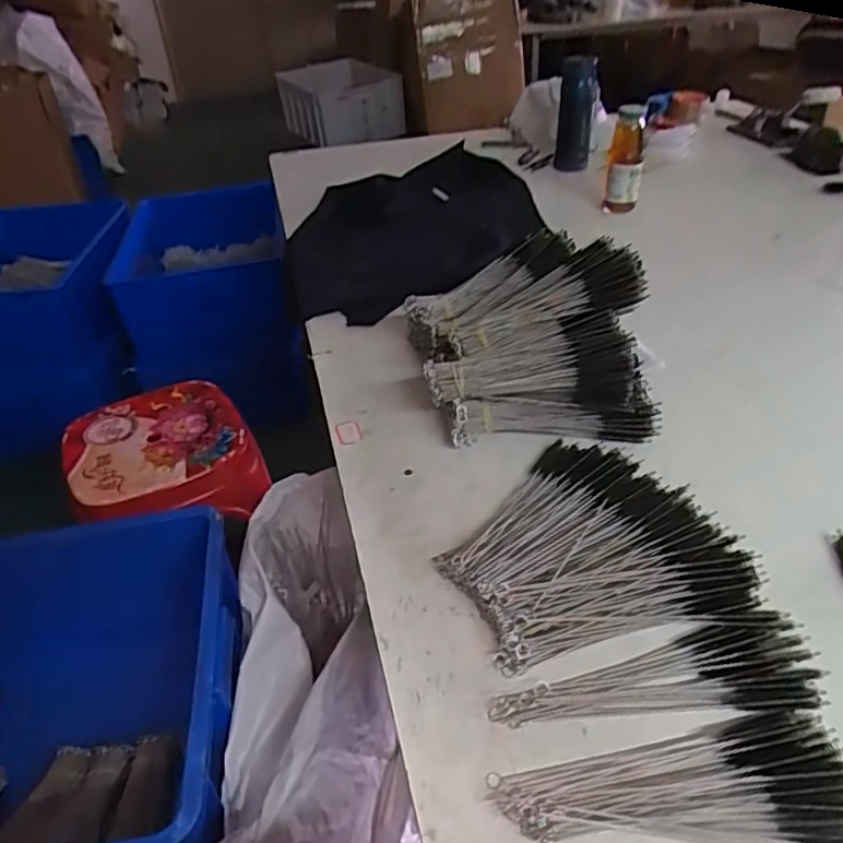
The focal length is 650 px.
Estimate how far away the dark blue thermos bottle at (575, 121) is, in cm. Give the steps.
Edge pixels: (582, 55), (571, 172)
Physical span: about 23.0 cm
Apparent span = sqrt((582 - 571)^2 + (172 - 55)^2) = 118 px
Depth = focal length * physical span / apparent span = 650 * 23.0 / 118 = 126.7 cm
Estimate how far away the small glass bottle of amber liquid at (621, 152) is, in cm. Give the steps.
Edge pixels: (630, 104), (620, 213)
Physical span: about 18.0 cm
Apparent span = sqrt((630 - 620)^2 + (213 - 104)^2) = 109 px
Depth = focal length * physical span / apparent span = 650 * 18.0 / 109 = 107.3 cm
